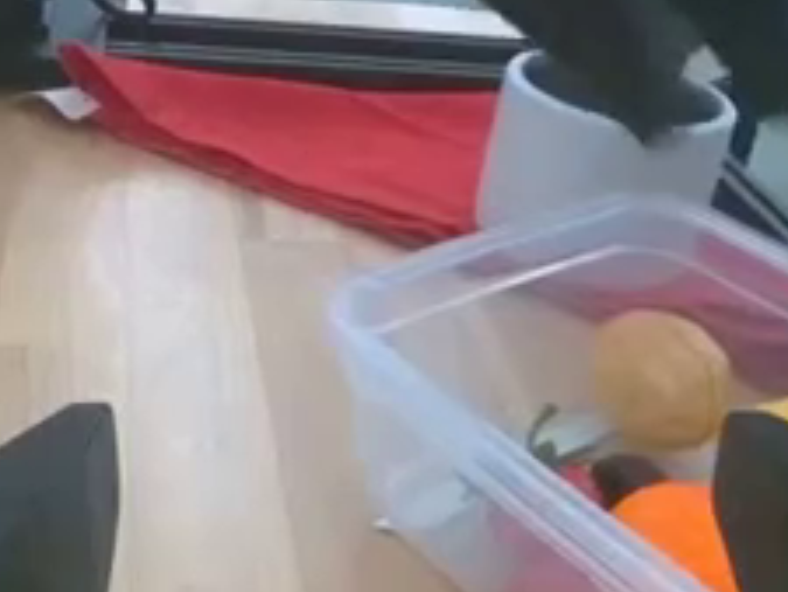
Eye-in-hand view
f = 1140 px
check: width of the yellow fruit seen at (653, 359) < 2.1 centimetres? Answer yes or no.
no
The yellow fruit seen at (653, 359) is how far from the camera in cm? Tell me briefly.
I'd say 37.1 centimetres.
